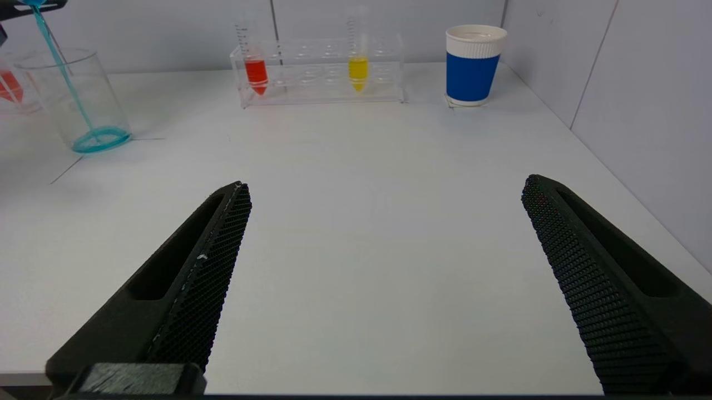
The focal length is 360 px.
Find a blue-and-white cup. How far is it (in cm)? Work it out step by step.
Position in the image: (475, 40)
Edges: (476, 25), (476, 105)
Apparent span = 105 - 25 = 80 px
True span ~ 10.8 cm
Distance = focal length * true span / apparent span = 360 * 10.8 / 80 = 48.6 cm
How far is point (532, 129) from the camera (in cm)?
44.6
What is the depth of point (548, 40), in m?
0.485
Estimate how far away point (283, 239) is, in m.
0.311
